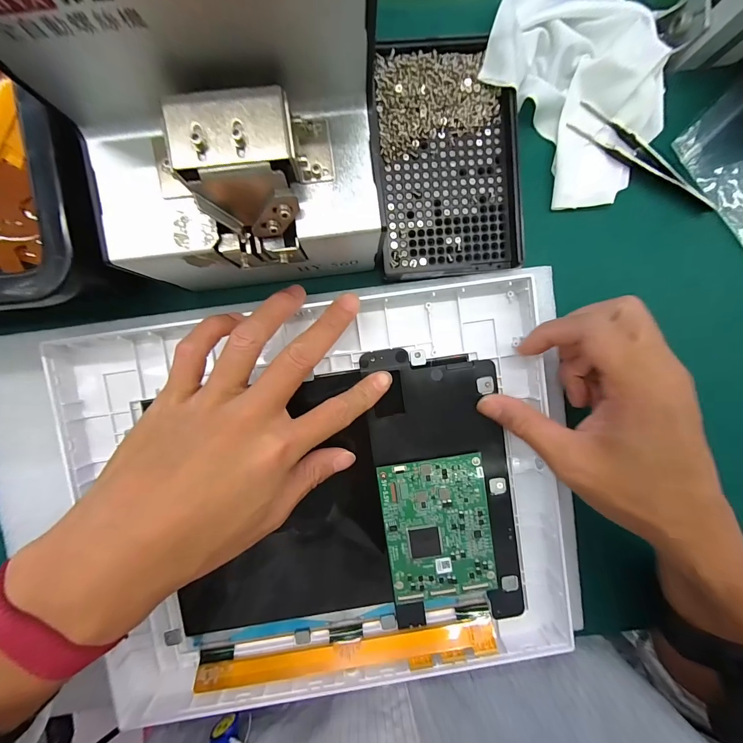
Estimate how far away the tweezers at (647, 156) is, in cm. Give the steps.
Opposite edges: (587, 124), (717, 210)
Actual size parallel to the image plane: about 10.4 cm
Size in pixels = sqrt((717 - 587)^2 + (210 - 124)^2) = 156 px
Focal length: about 330 px
Distance from the camera = focal length * actual size / size in pixels = 330 * 10.4 / 156 = 22.0 cm
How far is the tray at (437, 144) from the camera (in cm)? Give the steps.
Opposite edges: (438, 39), (451, 275)
Actual size parallel to the image plane: about 15.0 cm
Size in pixels = sqrt((451 - 438)^2 + (275 - 39)^2) = 236 px
Distance from the camera = focal length * actual size / size in pixels = 330 * 15.0 / 236 = 21.0 cm
